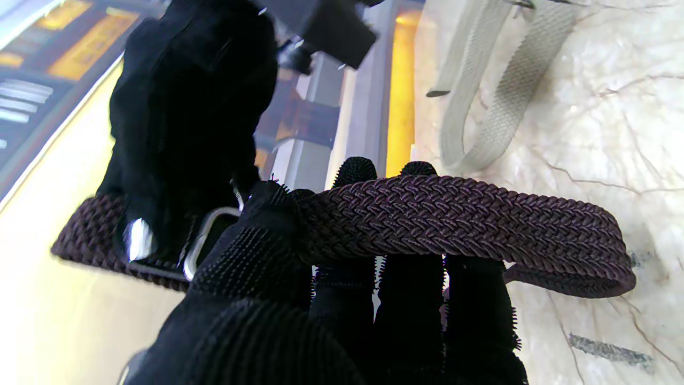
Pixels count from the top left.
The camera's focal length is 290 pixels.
- the surface at [362, 141] observed depth: 61 cm
- the dark brown braided belt near [458, 219] distance from lens: 9 cm
- the surface at [490, 94] depth estimate: 34 cm
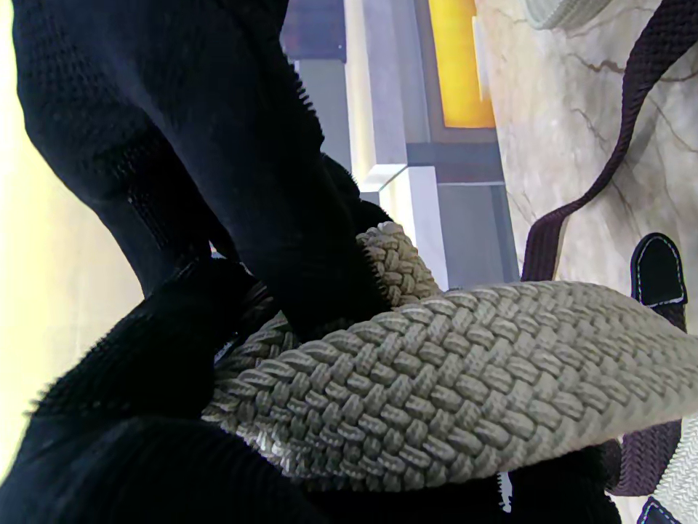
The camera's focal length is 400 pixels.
- the beige belt near [459, 379] observed depth: 6 cm
- the surface at [373, 456] distance from lens: 6 cm
- the surface at [375, 458] depth estimate: 6 cm
